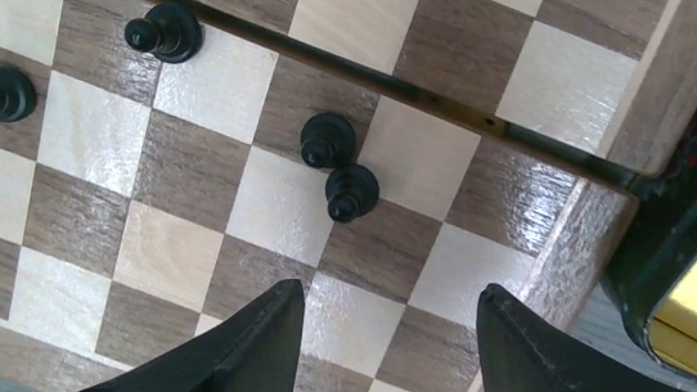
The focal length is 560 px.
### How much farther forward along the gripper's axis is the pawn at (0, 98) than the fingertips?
About 44 millimetres along the axis.

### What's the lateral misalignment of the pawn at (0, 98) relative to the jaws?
108 millimetres left, more or less.

